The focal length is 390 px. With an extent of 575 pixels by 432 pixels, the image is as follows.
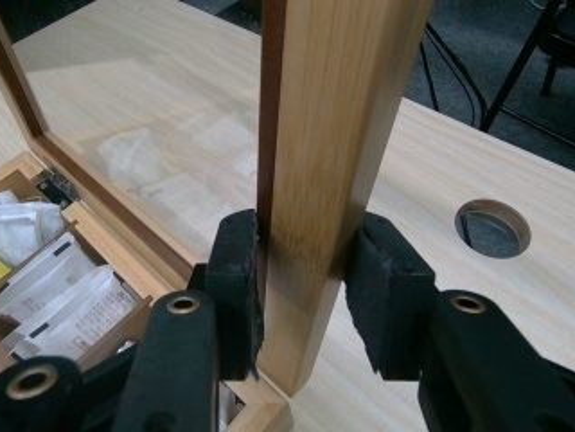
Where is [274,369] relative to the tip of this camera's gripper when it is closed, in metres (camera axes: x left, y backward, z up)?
(0.008, -0.046, -0.054)

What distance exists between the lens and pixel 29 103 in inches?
8.39

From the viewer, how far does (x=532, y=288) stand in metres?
0.26

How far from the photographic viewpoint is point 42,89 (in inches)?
7.93

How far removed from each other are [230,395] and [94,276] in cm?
10.0

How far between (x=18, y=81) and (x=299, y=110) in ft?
0.67

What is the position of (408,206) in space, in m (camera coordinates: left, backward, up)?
(-0.091, -0.299, 0.007)

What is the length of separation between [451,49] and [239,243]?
159.3 centimetres

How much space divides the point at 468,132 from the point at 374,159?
11.79 inches

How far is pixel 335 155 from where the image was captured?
7.3 cm

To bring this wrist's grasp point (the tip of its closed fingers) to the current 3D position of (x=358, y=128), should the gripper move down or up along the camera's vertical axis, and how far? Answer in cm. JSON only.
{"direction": "up", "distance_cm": 2.4}

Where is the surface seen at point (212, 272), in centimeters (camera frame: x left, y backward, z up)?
(1.4, -7.4, -1.1)

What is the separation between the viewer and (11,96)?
0.21m

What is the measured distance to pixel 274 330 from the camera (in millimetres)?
136

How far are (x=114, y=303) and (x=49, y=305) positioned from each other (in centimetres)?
3.5

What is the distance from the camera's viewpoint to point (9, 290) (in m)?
0.19

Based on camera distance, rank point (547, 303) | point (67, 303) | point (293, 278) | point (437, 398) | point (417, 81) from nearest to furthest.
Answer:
point (437, 398) < point (293, 278) < point (67, 303) < point (547, 303) < point (417, 81)

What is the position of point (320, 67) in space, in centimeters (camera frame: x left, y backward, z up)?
(-0.5, -6.5, 2.5)

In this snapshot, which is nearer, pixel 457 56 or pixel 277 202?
pixel 277 202

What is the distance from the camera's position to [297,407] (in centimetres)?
22.3

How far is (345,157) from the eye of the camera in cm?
7.2

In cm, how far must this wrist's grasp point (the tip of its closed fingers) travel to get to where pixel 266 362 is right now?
7.1

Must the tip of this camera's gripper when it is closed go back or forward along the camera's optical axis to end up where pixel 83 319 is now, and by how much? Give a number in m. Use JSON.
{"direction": "forward", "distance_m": 0.083}

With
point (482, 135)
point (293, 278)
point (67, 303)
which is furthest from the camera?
point (482, 135)

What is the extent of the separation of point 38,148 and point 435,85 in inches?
52.85

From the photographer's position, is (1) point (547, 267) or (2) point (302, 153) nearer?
(2) point (302, 153)

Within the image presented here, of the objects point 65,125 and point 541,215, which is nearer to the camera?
point 65,125
